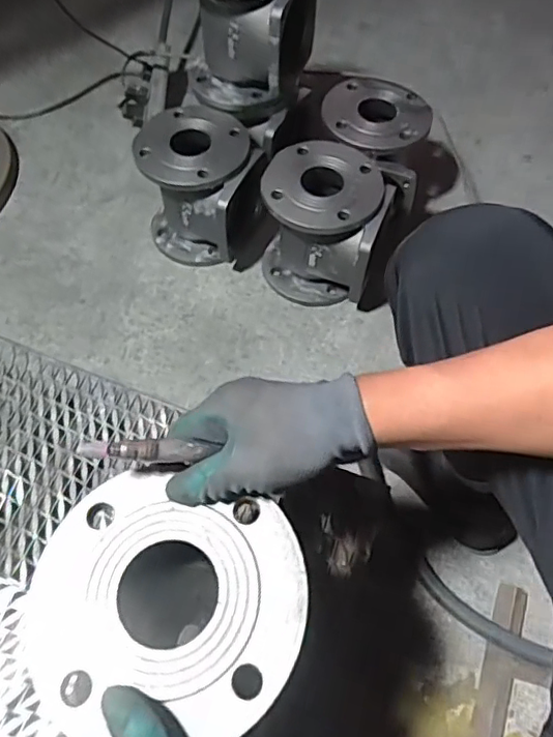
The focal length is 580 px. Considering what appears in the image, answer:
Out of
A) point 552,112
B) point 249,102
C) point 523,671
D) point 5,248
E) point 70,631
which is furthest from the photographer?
point 552,112

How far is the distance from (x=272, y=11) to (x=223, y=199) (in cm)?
25.2

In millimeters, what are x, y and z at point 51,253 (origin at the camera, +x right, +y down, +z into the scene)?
(-390, -200, 993)

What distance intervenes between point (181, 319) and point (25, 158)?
1.535 feet

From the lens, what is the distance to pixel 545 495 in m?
0.441

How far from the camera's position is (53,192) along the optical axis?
104.2 centimetres

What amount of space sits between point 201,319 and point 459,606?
53.7cm

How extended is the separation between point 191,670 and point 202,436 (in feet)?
0.464

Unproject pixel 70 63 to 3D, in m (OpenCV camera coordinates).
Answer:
(-0.430, -0.637, 1.167)

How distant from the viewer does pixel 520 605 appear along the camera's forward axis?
753 millimetres

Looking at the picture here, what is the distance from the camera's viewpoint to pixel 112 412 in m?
0.662

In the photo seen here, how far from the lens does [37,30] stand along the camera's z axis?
1.183 meters

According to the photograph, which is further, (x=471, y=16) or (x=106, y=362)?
(x=471, y=16)

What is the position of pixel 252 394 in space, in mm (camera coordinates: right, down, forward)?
(-17, 17, 402)

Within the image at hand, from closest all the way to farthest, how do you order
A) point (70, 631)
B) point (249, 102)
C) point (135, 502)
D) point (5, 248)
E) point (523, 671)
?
point (70, 631), point (135, 502), point (523, 671), point (249, 102), point (5, 248)

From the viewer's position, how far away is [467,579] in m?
0.768

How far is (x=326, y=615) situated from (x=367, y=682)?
0.273 ft

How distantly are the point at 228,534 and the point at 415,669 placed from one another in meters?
0.442

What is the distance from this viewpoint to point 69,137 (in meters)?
1.077

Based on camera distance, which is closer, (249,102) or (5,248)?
(249,102)

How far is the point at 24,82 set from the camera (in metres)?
1.147

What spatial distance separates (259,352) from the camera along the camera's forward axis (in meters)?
0.900

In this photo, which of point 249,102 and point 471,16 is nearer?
point 249,102
